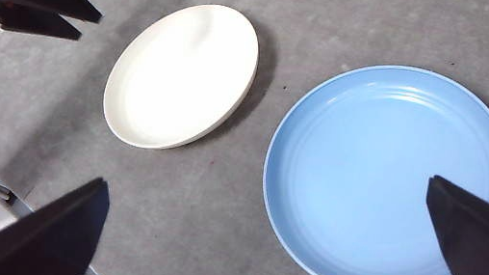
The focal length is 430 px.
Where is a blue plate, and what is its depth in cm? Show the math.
Location: (385, 175)
Edges: (308, 272), (461, 86)
Span in pixels = √((461 − 308)² + (272 − 86)²) = 241 px
Actual span ≈ 19.6 cm
Distance from the camera = focal length × actual span / span in pixels = 430 × 19.6 / 241 = 35.0 cm
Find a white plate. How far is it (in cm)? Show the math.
Location: (180, 75)
Edges: (120, 139), (244, 15)
Span in pixels = √((244 − 120)² + (139 − 15)²) = 175 px
Actual span ≈ 19.6 cm
Distance from the camera = focal length × actual span / span in pixels = 430 × 19.6 / 175 = 48.2 cm
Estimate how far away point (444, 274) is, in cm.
30.5
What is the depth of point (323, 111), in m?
0.416
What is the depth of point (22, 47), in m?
0.697
